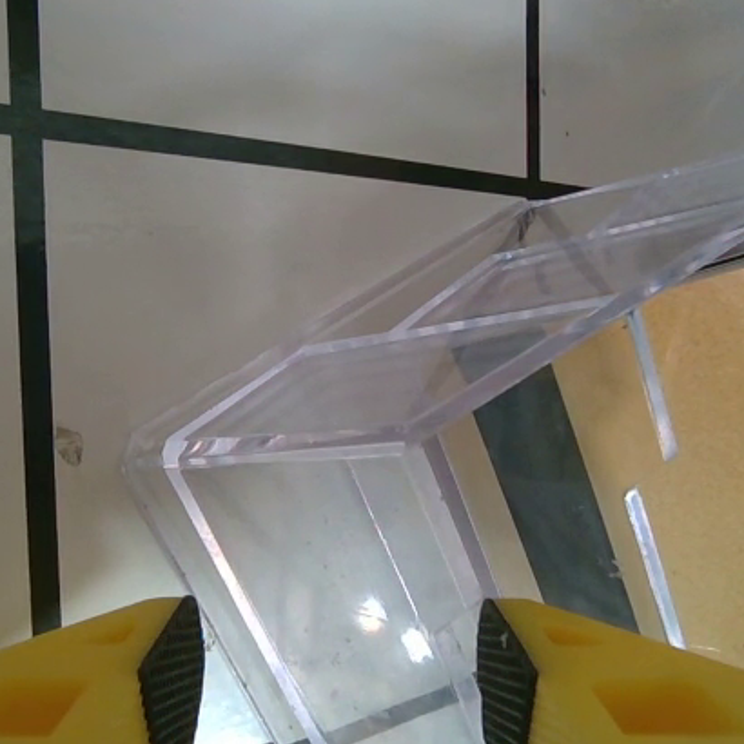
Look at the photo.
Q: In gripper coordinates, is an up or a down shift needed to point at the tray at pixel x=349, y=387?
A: up
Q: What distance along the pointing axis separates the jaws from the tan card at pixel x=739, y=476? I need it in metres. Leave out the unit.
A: 0.015
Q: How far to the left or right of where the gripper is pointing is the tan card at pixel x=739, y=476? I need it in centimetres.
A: 5.7 to the right
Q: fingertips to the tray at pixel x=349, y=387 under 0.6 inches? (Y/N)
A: N
